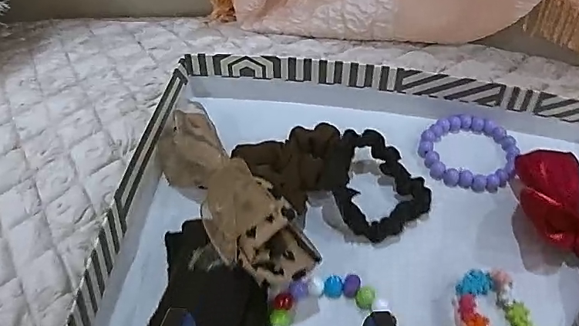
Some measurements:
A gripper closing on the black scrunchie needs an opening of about 2.4 inches.
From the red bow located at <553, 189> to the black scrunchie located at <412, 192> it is 3.4 inches.
